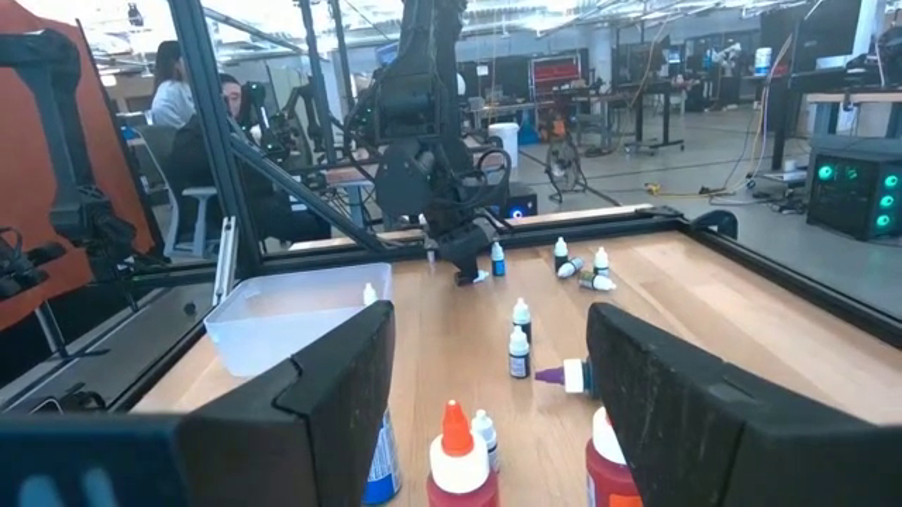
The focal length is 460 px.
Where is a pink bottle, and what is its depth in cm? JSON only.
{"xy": [461, 483], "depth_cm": 20.5}
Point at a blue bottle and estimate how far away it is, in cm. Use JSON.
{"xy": [384, 480], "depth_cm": 29.8}
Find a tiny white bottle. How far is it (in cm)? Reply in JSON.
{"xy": [486, 423], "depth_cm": 30.6}
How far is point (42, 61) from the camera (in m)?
0.629
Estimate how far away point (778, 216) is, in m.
3.313
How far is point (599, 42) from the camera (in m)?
4.488
